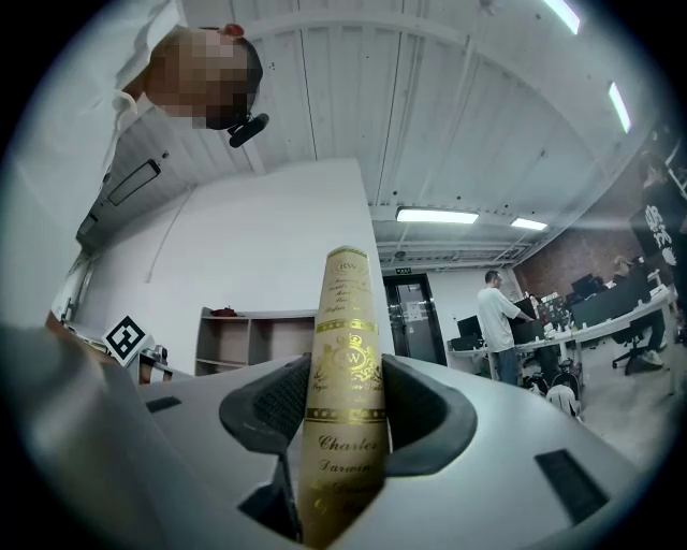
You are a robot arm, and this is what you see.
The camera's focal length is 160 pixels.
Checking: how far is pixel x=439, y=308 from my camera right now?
It's 3.44 meters away.
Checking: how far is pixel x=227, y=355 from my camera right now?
It's 0.70 meters away.
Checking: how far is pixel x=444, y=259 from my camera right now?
It's 3.55 meters away.
